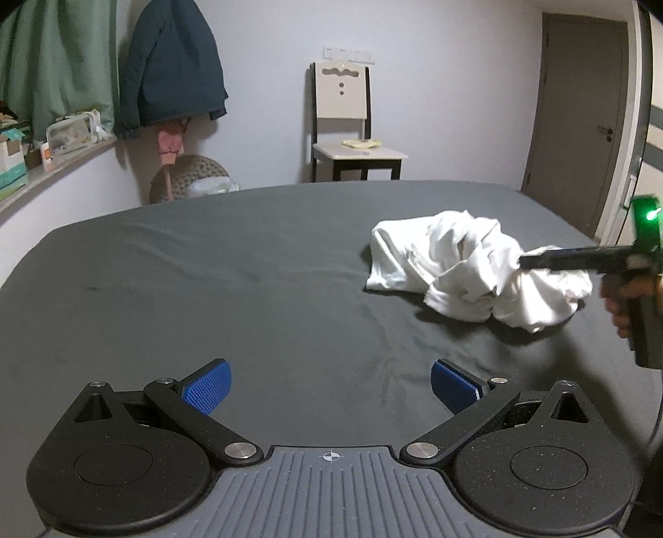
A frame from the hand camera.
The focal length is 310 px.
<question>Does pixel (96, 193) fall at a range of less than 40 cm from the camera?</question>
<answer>no</answer>
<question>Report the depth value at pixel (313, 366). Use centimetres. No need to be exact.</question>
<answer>It's 31 cm away.</answer>
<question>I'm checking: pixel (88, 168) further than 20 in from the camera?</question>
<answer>yes</answer>
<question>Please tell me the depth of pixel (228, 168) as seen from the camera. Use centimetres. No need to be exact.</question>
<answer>165 cm or so.</answer>
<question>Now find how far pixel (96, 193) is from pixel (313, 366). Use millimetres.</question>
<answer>Approximately 1075 mm.</answer>
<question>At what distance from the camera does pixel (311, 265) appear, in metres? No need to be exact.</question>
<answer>About 0.47 m.</answer>
